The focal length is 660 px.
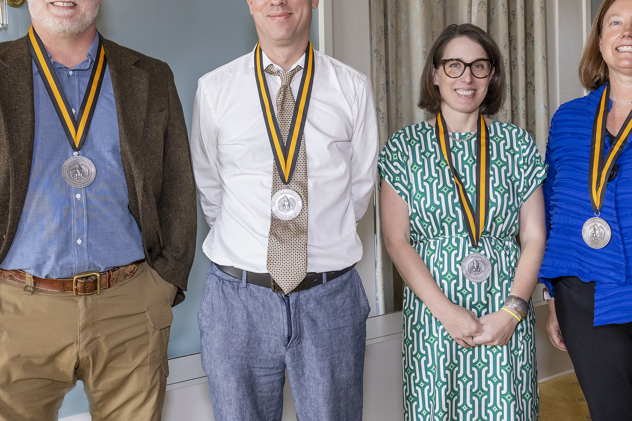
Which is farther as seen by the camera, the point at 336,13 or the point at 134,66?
the point at 336,13

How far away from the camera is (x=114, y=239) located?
1.88 meters

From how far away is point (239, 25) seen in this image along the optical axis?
284 cm

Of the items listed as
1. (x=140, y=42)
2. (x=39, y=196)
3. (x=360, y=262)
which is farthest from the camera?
(x=360, y=262)

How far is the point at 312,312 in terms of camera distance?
1.96 m

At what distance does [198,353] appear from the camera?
2.82 meters

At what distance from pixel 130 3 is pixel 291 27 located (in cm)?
101

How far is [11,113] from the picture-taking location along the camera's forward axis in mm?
1785

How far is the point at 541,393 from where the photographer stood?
361 centimetres

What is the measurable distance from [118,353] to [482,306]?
108 cm

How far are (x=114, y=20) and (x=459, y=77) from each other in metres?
1.41

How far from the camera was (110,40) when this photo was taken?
2478mm

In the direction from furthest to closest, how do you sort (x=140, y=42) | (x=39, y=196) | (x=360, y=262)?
(x=360, y=262), (x=140, y=42), (x=39, y=196)

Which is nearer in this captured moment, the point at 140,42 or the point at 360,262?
the point at 140,42

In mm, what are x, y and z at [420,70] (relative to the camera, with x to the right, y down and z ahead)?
(544, -729, 3402)

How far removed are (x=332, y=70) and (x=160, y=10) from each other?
0.97 m

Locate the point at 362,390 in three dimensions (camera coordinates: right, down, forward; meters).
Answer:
(0.14, 0.56, 2.09)

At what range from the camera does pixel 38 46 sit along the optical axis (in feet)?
6.16

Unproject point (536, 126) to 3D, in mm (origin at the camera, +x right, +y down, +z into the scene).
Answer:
(1298, -492, 3848)

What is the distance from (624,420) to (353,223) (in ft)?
3.08

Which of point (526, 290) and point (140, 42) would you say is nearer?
point (526, 290)

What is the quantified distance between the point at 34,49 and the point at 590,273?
1.66m

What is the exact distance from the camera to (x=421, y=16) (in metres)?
3.32
